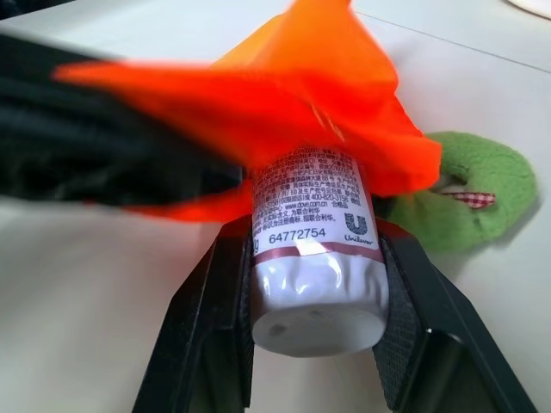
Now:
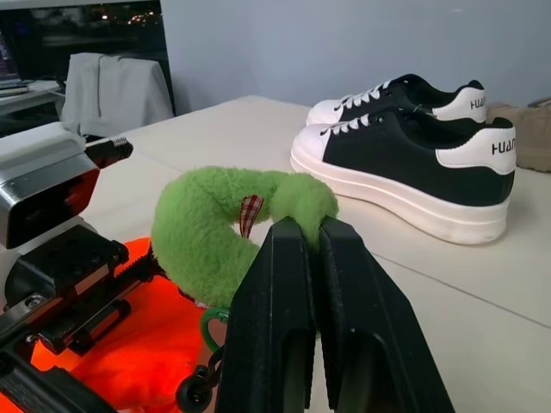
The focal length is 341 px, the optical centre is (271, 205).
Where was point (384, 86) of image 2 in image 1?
out of view
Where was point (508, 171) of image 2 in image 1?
out of view
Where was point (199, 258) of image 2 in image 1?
moved
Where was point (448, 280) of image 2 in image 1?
out of view
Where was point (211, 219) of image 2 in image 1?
moved
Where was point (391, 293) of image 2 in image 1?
on the gripper
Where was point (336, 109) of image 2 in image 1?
out of view
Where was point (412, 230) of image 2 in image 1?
out of view
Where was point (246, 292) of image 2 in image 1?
on the gripper
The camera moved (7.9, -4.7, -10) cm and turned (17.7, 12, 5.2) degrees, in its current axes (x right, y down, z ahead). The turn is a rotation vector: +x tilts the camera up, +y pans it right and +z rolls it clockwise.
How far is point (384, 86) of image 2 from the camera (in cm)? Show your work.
In image 1: out of view, so can't triangulate
Depth by eye ≈ 48.7 cm
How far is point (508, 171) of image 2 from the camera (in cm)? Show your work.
In image 1: out of view, so can't triangulate
Depth by eye ≈ 30.7 cm
